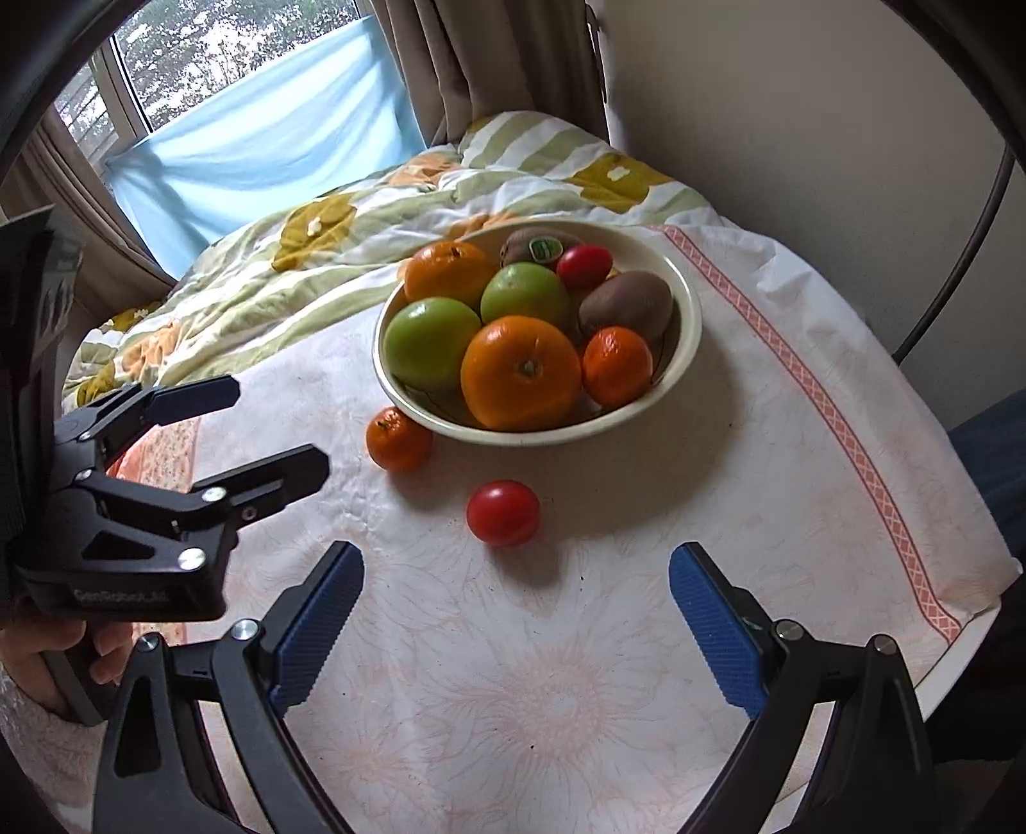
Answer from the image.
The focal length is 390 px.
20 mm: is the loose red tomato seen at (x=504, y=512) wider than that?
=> Yes.
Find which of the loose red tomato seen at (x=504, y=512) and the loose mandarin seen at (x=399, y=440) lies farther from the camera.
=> The loose mandarin.
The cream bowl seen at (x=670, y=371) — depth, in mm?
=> 180 mm.
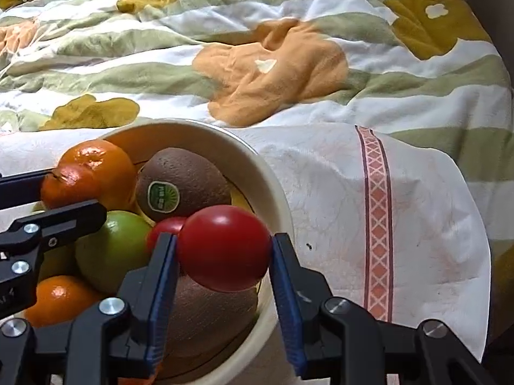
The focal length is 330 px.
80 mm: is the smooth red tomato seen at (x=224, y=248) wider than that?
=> No.
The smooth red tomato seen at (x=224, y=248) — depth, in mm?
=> 103 mm.
